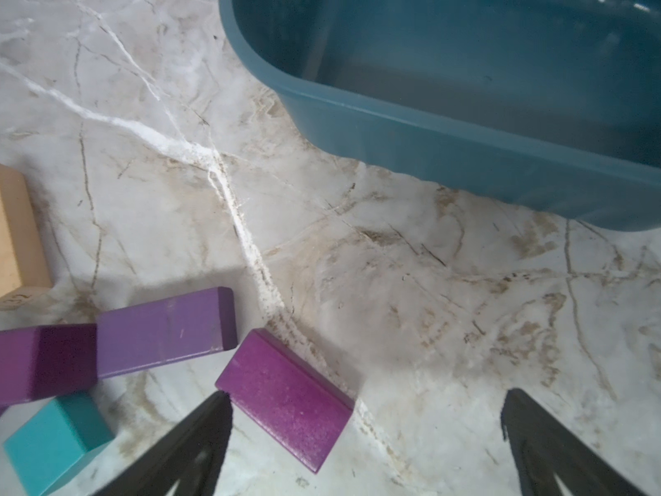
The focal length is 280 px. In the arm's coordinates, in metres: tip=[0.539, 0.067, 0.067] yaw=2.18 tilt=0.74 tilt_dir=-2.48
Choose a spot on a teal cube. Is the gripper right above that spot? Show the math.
Teal cube: pixel (55, 443)
Where the gripper would land: (374, 380)
Offset right in the image ≈ -0.146 m
Offset up in the image ≈ -0.026 m
Image right, in the arm's axes = (cos(yaw), sin(yaw)) = (cos(2.18), sin(2.18)) = (-0.572, 0.820)
Image up, in the arm's axes = (-sin(yaw), cos(yaw)) = (-0.820, -0.572)
Move = offset right · image right + offset up · image up = -0.146 · (-0.572, 0.820) + (-0.026) · (-0.820, -0.572) = (0.105, -0.105) m
Target = tip + move = (0.539, 0.067) + (0.105, -0.105) = (0.644, -0.038) m
Length of the move = √(0.105² + (-0.105)²) = 0.148 m
Lined up (within 0.02 m)? 0.148 ≥ 0.02, so no
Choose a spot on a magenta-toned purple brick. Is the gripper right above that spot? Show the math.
Magenta-toned purple brick: pixel (284, 397)
Where the gripper would land: (374, 380)
Offset right in the image ≈ -0.041 m
Offset up in the image ≈ -0.006 m
Image right, in the arm's axes = (cos(yaw), sin(yaw)) = (cos(2.18), sin(2.18)) = (-0.572, 0.820)
Image up, in the arm's axes = (-sin(yaw), cos(yaw)) = (-0.820, -0.572)
Move = offset right · image right + offset up · image up = -0.041 · (-0.572, 0.820) + (-0.006) · (-0.820, -0.572) = (0.028, -0.030) m
Target = tip + move = (0.539, 0.067) + (0.028, -0.030) = (0.567, 0.037) m
Length of the move = √(0.028² + (-0.030)²) = 0.041 m
Lined up (within 0.02 m)? 0.041 ≥ 0.02, so no
